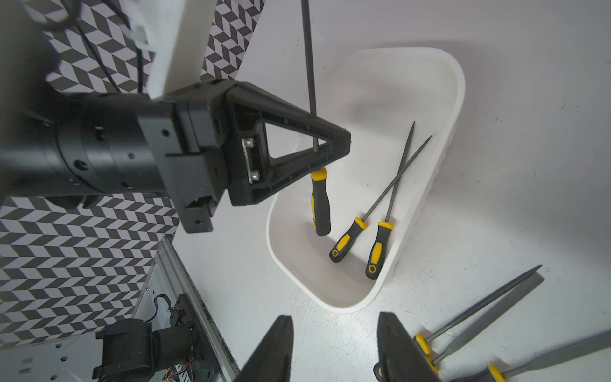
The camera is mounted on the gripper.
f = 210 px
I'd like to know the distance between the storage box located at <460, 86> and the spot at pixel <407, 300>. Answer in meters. 0.191
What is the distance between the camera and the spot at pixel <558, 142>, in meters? 0.181
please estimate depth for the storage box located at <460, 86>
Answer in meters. 0.175
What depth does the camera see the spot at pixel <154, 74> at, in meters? 0.097
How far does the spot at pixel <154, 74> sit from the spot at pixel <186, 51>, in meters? 0.018
